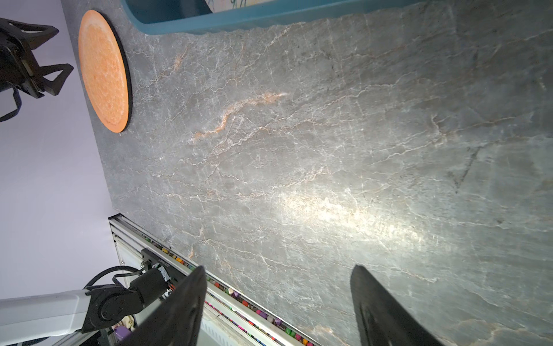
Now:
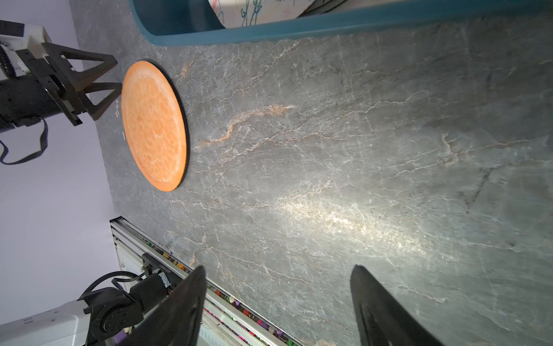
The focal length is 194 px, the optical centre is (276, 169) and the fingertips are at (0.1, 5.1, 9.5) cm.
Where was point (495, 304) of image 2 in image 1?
[484, 281]
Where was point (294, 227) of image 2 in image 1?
[289, 215]
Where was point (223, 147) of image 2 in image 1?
[217, 138]
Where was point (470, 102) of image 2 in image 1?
[457, 82]
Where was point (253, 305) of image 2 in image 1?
[251, 295]
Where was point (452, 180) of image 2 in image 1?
[441, 161]
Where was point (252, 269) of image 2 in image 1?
[249, 259]
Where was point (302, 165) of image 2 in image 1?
[296, 153]
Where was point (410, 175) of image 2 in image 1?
[400, 157]
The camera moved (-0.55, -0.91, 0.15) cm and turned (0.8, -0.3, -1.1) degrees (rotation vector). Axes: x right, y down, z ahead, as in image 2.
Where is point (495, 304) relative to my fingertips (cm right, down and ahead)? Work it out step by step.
In image 1: (484, 281)
Lens distortion: small, but non-square pixels can throw off triangulation
Estimated depth ≈ 14.6 cm
Right of the camera ≈ 16.5 cm
Down from the camera ≈ 9.5 cm
From the fingertips = (right, down, depth) - fingertips = (16.5, 9.5, 14.6) - (0.1, 5.1, 9.5) = (16.4, 4.4, 5.1) cm
Is that point where the fingertips would close? no
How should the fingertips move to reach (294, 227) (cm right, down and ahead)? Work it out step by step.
In image 1: (289, 215)
Lens distortion: small
Without the rotation = (289, 215) rotated by (-0.8, 0.3, 1.1) degrees = (289, 218)
Shift in y = 218 - 227 = -9 px, too small to triangulate
Estimated depth ≈ 23.0 cm
Right of the camera ≈ 2.1 cm
Down from the camera ≈ 6.4 cm
From the fingertips = (right, down, depth) - fingertips = (2.1, 6.4, 23.0) - (0.1, 5.1, 9.5) = (2.0, 1.3, 13.5) cm
Is that point where the fingertips would close? no
